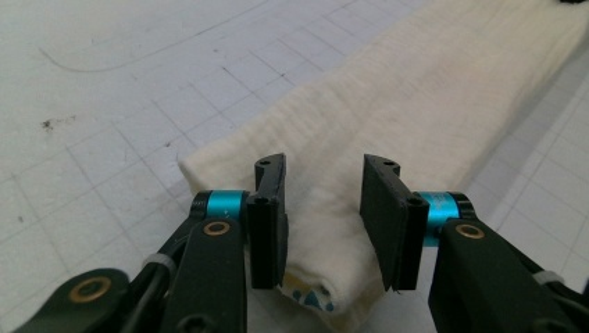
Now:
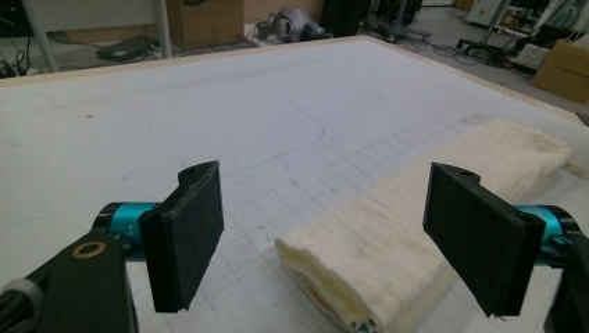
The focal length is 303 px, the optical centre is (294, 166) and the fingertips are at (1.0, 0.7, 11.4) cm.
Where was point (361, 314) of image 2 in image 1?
[304, 282]
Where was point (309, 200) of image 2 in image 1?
[246, 94]
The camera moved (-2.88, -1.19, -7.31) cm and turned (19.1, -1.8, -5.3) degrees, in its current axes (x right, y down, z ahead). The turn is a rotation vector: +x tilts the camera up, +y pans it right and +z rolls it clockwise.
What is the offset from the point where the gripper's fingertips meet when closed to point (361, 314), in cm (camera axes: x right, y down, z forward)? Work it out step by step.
Match in image 1: (304, 282)
Lens distortion: small
With the camera's turn undone = (304, 282) rotated by (-19.1, 1.8, 5.3) degrees = (298, 422)
Parallax in y = 422 - 314 = 108 px
Pixels from centre = 422 - 166 = 256 px
Depth = (focal length * move down - pixels from centre * move ahead) / parallax = (303 * (-1.19) - 256 * (-7.31)) / 108 = (-360.57 - (-1871.36)) / 108 = 1510.79 / 108 = 14.0 cm
Right of the camera = (x - centre x) * depth / focal length = (361 - 294) * 14.0 / 303 = 3.1 cm
Down from the camera = (y - centre y) * depth / focal length = (314 - 166) * 14.0 / 303 = 6.8 cm
Offset = (right, down, depth) - fingertips = (3.1, 6.8, 14.0) - (1.0, 0.7, 11.4) = (2.1, 6.1, 2.6) cm
If I closed now, would that point be between the fingertips? no
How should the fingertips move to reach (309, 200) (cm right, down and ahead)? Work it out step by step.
Match in image 1: (246, 94)
Lens distortion: small
With the camera's turn undone = (246, 94) rotated by (-19.1, 1.8, 5.3) degrees = (259, 193)
Parallax in x = 259 - 309 = -50 px
Pixels from centre = 259 - 294 = -35 px
Depth = (focal length * move right - pixels from centre * move ahead) / parallax = (303 * (-2.88) - (-35) * (-7.31)) / (-50) = (-872.64 - 255.85) / (-50) = -1128.49 / (-50) = 22.6 cm
Right of the camera = (x - centre x) * depth / focal length = (309 - 294) * 22.6 / 303 = 1.1 cm
Down from the camera = (y - centre y) * depth / focal length = (200 - 166) * 22.6 / 303 = 2.5 cm
Offset = (right, down, depth) - fingertips = (1.1, 2.5, 22.6) - (1.0, 0.7, 11.4) = (0.1, 1.8, 11.2) cm
If I closed now, would that point be between the fingertips? no
